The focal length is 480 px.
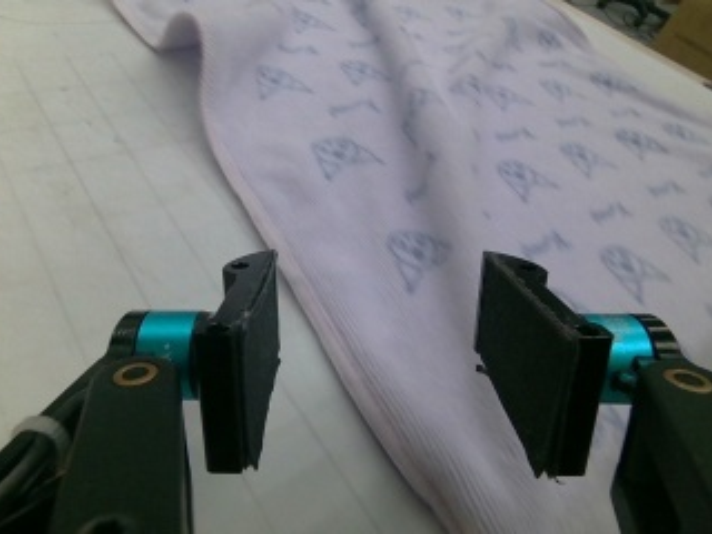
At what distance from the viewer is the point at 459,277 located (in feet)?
0.582

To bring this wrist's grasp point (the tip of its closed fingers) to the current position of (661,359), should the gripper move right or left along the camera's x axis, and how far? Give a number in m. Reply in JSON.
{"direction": "right", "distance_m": 0.041}

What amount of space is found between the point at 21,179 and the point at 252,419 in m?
0.133

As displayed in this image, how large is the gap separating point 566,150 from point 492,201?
8.3cm

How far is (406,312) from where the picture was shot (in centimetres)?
15.9

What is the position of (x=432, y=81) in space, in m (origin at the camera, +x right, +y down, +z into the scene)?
(0.043, -0.105, 0.274)

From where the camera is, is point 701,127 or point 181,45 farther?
point 701,127

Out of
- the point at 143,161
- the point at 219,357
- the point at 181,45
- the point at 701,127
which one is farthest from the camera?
the point at 701,127

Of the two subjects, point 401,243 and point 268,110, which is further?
point 268,110

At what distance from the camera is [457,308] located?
0.167 m

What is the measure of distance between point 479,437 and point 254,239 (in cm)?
9.3

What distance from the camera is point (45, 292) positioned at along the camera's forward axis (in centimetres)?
12.8

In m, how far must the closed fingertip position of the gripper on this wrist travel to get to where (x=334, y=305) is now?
0.041

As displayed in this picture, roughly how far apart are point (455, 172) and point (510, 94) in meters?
0.111

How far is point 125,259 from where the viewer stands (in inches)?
5.62

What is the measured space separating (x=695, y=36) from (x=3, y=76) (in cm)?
287.9

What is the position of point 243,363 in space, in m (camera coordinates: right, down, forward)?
(-0.017, 0.014, 0.070)

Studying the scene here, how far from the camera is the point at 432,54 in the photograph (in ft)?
1.008

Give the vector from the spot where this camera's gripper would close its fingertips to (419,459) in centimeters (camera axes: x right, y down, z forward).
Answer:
(1.2, 4.2, 1.2)

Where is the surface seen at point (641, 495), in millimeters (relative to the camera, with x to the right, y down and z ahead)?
(39, 31, 68)

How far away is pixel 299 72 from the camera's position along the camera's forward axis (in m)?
0.251

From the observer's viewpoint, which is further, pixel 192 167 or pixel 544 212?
pixel 544 212

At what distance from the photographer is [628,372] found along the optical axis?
76 mm

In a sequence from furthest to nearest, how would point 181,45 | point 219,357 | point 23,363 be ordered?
point 181,45 → point 23,363 → point 219,357

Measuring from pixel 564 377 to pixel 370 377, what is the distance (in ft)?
0.240

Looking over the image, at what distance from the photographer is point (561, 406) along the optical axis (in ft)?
0.239

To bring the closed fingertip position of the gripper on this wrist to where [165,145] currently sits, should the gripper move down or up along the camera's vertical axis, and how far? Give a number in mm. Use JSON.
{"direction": "up", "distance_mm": 54}
